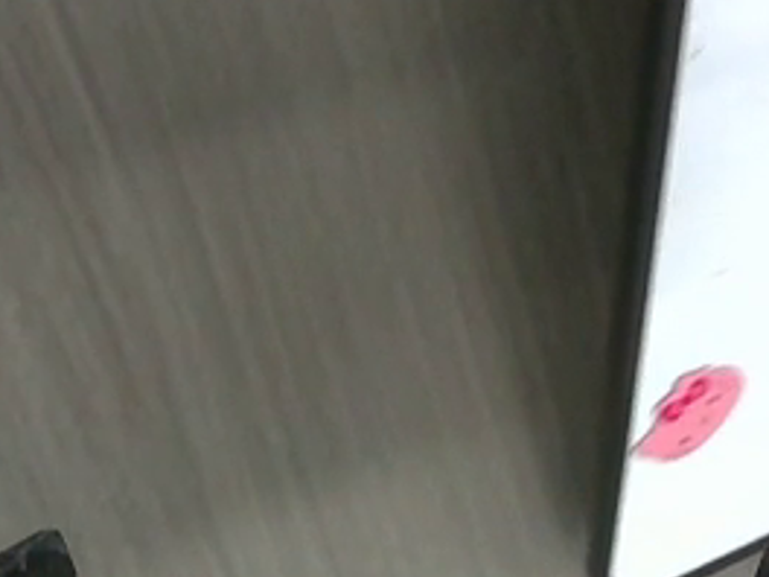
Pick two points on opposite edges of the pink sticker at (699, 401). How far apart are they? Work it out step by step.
True size ≈ 2.6 cm
Edges: (656, 458), (726, 368)
Size in pixels = sqrt((726 - 656)^2 + (458 - 368)^2) = 114 px
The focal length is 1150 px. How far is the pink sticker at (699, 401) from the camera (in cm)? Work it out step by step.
Distance from the camera = focal length * true size / size in pixels = 1150 * 2.6 / 114 = 26.2 cm
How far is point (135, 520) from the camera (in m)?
0.288
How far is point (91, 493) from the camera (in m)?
0.284
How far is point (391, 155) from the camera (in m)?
0.304
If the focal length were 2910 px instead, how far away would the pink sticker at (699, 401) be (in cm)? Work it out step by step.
Distance from the camera = focal length * true size / size in pixels = 2910 * 2.6 / 114 = 66.4 cm
